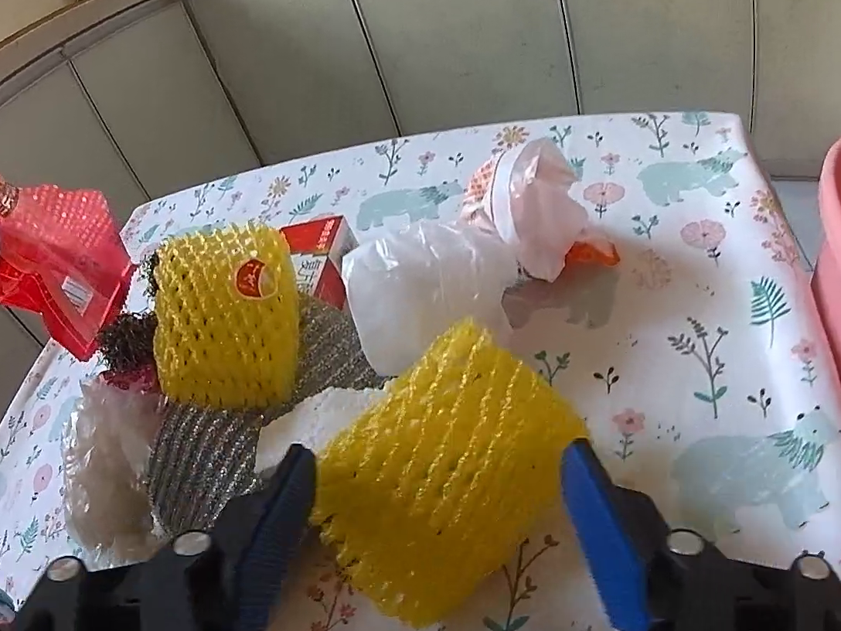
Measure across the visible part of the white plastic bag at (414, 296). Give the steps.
True size ≈ 5.8 cm
Edge pixels: (352, 314), (516, 267)
Size in the image = sqrt((516 - 352)^2 + (314 - 267)^2) = 171 px
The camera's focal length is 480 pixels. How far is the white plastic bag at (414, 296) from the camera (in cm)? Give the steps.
Depth = focal length * true size / size in the image = 480 * 5.8 / 171 = 16.3 cm
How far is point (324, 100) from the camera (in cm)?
96.6
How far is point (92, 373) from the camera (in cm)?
26.2
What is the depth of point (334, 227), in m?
0.243
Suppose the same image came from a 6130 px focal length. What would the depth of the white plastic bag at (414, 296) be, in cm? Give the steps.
Depth = focal length * true size / size in the image = 6130 * 5.8 / 171 = 207.9 cm
